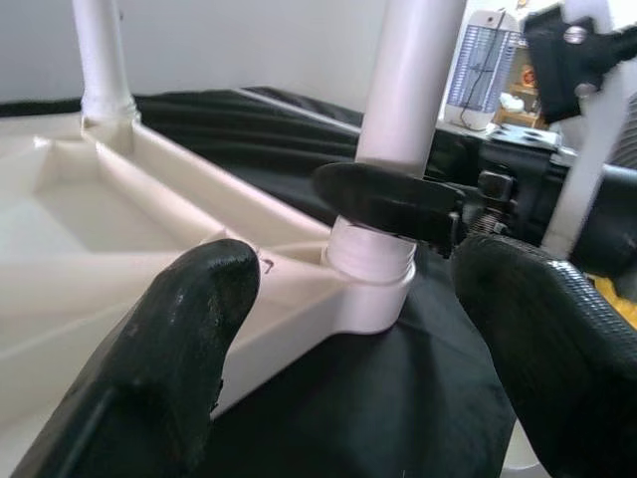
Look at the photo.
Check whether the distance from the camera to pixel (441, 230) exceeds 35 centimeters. No.
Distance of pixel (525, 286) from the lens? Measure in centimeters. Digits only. 7.1
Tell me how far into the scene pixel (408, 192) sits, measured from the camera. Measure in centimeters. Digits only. 15.9
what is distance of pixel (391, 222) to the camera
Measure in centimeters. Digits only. 16.8
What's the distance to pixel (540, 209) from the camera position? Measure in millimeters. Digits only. 156
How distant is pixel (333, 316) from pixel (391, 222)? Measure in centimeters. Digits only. 8.9
